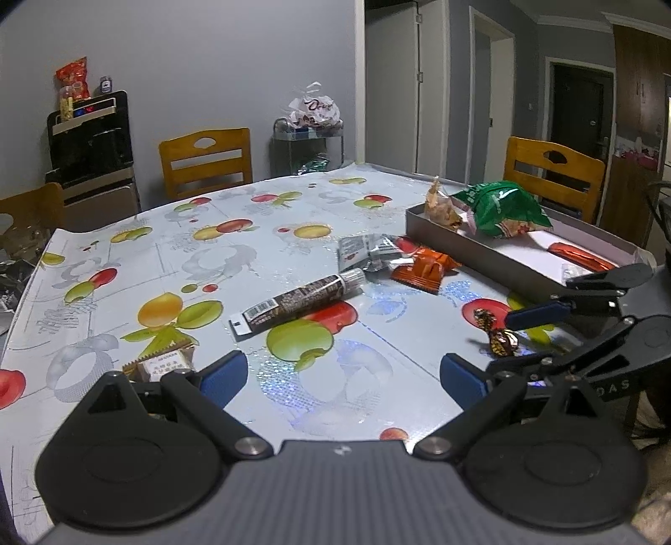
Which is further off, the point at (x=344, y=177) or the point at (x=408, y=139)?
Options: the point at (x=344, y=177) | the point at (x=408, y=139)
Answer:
the point at (x=408, y=139)
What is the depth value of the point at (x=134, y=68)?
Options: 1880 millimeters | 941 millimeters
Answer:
941 millimeters
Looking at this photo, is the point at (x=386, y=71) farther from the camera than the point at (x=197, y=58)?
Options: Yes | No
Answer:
Yes
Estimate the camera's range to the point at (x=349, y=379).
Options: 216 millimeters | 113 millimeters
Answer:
216 millimeters
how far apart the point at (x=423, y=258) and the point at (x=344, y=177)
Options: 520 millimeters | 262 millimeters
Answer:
520 millimeters
